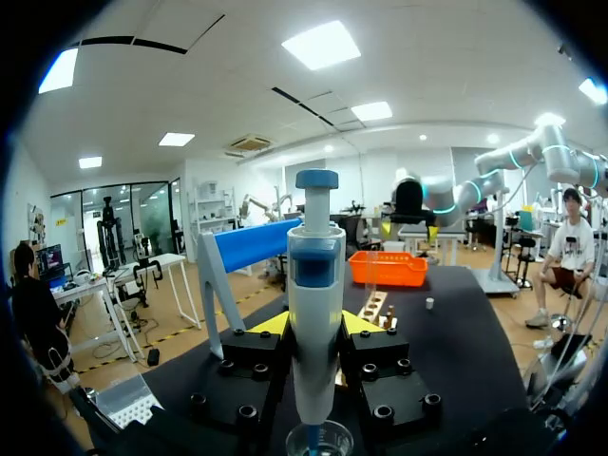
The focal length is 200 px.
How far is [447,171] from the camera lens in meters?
4.196

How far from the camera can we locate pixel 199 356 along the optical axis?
13.41 inches

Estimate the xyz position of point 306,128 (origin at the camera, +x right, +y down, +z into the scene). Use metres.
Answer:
(-0.146, -2.161, 3.593)

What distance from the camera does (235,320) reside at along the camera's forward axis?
0.282 metres

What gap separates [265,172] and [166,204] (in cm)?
329.6

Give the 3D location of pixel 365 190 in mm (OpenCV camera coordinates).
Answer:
(1402, -1285, 5279)

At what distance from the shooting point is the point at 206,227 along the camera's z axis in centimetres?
437.4

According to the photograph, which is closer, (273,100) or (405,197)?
(405,197)

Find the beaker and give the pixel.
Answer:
[323,442]

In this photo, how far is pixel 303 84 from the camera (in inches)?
78.09

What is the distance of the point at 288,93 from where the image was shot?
7.177 ft

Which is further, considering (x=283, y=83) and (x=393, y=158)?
(x=393, y=158)

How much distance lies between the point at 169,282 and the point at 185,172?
268.4 centimetres

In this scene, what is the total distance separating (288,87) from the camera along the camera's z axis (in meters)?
2.047

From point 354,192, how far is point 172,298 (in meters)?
4.956

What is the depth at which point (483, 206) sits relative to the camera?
12.099 ft

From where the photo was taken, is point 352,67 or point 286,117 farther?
point 286,117

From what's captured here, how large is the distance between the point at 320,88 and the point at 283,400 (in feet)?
9.562
